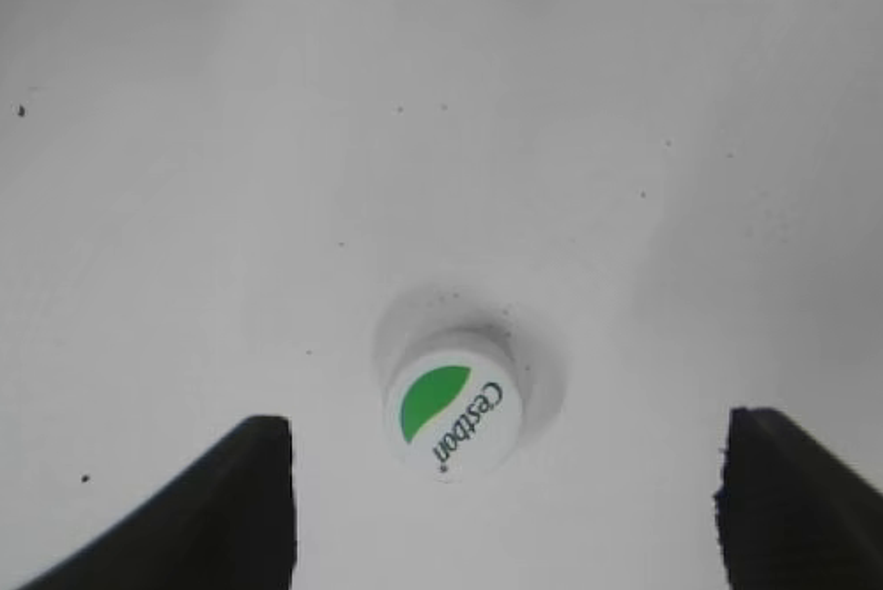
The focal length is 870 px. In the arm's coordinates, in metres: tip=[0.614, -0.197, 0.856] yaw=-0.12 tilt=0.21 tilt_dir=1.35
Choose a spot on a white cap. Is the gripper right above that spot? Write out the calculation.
White cap: pixel (453, 403)
Spot straight below the gripper: (501, 337)
Error right in the image ≈ -0.011 m
Error up in the image ≈ -0.012 m
Image right, in the arm's axes = (cos(yaw), sin(yaw)) = (cos(-0.12), sin(-0.12)) = (0.993, -0.120)
Image up, in the arm's axes = (-sin(yaw), cos(yaw)) = (0.120, 0.993)
Move = error right × image right + error up × image up = -0.011 × (0.993, -0.120) + (-0.012) × (0.120, 0.993) = (-0.012, -0.011) m
Target = tip + move = (0.614, -0.197) + (-0.012, -0.011) = (0.602, -0.208) m
Distance to move = √((-0.012)² + (-0.011)²) = 0.016 m
Lined up (within 0.02 m)? 0.016 < 0.02, so yes
